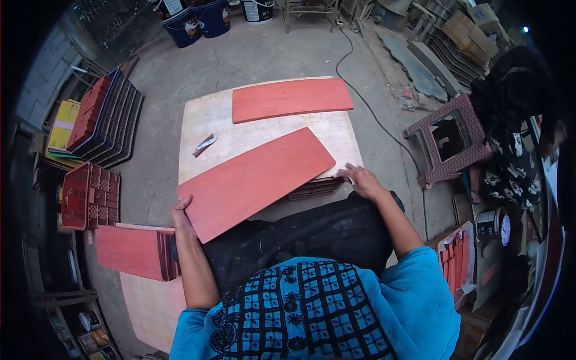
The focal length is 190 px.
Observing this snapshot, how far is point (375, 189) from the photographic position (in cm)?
42.1

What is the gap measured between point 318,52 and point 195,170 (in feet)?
3.748

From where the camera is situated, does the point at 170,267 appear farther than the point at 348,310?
Yes

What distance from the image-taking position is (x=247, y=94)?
59.0 centimetres

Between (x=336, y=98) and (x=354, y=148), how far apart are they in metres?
0.185

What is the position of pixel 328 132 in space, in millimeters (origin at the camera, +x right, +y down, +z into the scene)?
(122, -169, 572)

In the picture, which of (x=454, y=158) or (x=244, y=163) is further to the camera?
(x=454, y=158)

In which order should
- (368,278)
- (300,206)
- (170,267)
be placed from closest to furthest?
(368,278) → (170,267) → (300,206)

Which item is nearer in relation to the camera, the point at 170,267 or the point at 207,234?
the point at 207,234

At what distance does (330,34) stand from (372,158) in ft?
3.698

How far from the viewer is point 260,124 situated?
57.4 centimetres

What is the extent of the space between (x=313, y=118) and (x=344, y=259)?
1.467 feet

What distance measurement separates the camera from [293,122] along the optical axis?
0.576m

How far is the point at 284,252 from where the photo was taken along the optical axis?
0.425 m

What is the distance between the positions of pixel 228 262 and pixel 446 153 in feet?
4.322

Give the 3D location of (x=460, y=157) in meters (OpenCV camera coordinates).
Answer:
(0.755, -0.119, 0.547)

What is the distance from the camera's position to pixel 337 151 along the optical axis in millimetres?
550

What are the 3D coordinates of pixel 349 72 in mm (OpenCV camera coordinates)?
(391, -741, 1015)

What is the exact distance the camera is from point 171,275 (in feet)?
1.379

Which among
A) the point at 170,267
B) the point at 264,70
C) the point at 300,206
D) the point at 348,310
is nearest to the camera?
the point at 348,310

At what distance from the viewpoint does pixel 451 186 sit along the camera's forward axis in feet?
2.950

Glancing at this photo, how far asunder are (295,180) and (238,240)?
21.4 cm

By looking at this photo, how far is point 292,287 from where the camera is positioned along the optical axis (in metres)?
0.248
